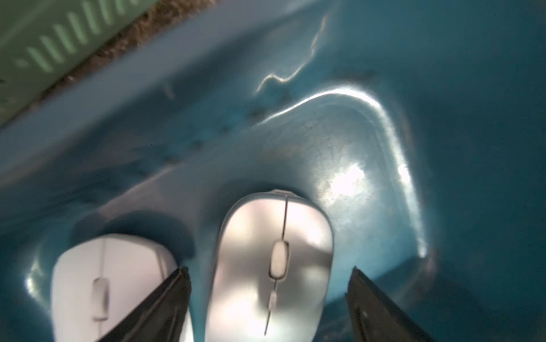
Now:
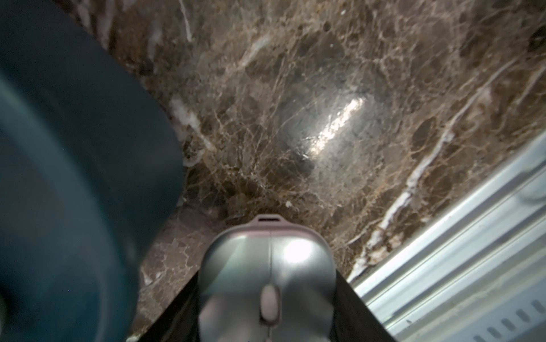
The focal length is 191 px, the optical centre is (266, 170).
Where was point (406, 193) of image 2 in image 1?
out of view
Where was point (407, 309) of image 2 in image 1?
out of view
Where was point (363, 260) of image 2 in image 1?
out of view
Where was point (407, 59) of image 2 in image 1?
out of view
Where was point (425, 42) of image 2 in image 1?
out of view
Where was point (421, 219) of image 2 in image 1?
out of view
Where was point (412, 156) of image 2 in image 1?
out of view
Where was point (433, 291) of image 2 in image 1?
out of view
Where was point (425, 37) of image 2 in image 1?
out of view
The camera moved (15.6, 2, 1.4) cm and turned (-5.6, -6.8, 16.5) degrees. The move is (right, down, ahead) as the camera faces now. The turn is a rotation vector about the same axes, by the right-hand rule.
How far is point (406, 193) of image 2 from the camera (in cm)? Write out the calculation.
Match in image 1: out of view, so can't triangulate
Depth by eye ≈ 10.6 cm
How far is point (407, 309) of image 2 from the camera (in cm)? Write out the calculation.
Match in image 1: out of view, so can't triangulate
Depth by eye ≈ 13.6 cm
